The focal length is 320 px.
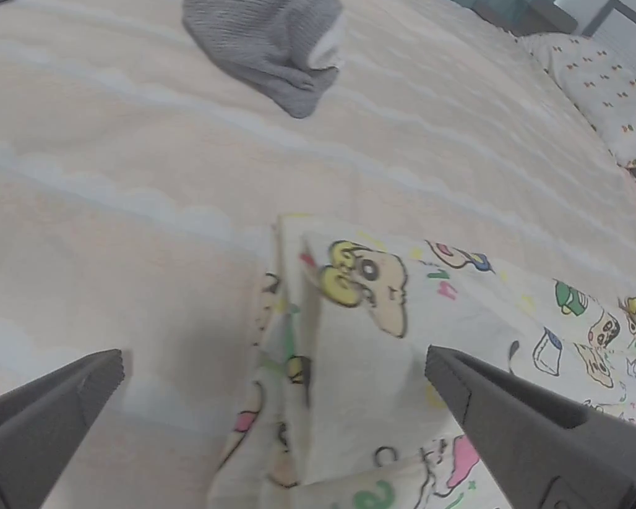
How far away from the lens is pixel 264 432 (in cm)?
9.9

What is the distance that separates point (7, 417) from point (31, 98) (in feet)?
0.557

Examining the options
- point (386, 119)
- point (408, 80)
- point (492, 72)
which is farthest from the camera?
point (492, 72)

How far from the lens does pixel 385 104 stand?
254mm

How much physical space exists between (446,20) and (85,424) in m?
0.885

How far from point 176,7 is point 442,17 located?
2.212 feet

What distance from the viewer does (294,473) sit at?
0.091 m

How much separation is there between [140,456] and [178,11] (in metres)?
0.306

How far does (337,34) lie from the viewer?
7.66 inches

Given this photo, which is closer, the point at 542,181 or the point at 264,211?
the point at 264,211

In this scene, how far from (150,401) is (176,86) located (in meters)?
0.173

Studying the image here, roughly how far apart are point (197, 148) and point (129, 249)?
0.067 metres

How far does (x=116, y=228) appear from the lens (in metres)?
0.118

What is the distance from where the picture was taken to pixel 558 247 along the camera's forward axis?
10.49 inches

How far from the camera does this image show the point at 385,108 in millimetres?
250

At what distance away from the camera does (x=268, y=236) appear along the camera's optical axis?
0.149 metres

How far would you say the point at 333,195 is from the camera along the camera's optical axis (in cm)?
17.8

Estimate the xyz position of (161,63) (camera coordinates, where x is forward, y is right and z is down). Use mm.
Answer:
(170, -102, -124)

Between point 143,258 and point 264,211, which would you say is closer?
point 143,258

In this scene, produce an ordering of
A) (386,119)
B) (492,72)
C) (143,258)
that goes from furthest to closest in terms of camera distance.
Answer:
(492,72), (386,119), (143,258)

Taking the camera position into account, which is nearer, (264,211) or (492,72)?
(264,211)

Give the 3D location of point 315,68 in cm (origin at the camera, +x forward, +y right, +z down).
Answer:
(20.1, 0.1, -12.9)

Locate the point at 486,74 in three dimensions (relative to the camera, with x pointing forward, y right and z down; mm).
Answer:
(454, 291, -285)
